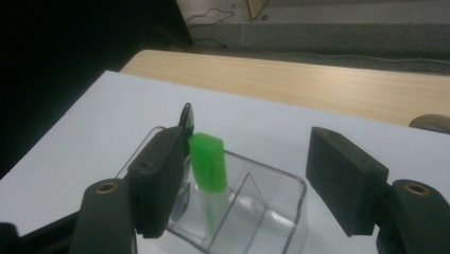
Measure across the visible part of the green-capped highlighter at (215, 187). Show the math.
Physical span ≈ 2.0 cm
Endpoints: (198, 189), (226, 186)
Span in the image = sqrt((226 - 198)^2 + (189 - 186)^2) = 28 px
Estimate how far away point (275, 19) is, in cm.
162.4
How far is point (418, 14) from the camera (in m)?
1.25
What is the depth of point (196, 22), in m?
1.97
